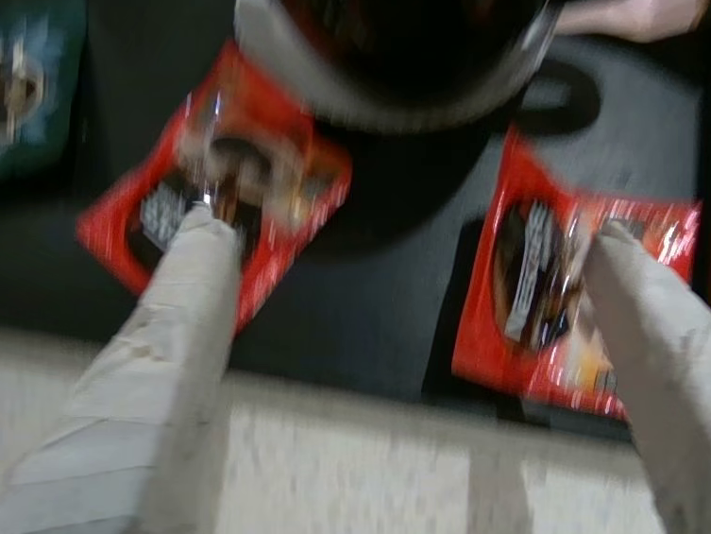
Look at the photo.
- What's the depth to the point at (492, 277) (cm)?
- 16.9 centimeters
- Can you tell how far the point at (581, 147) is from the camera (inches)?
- 7.4 inches
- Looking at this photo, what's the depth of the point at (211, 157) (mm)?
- 193 millimeters
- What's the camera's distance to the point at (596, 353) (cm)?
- 16.6 centimeters
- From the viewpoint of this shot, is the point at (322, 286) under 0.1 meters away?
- no
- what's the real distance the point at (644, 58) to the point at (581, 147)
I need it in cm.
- 3.7 centimeters
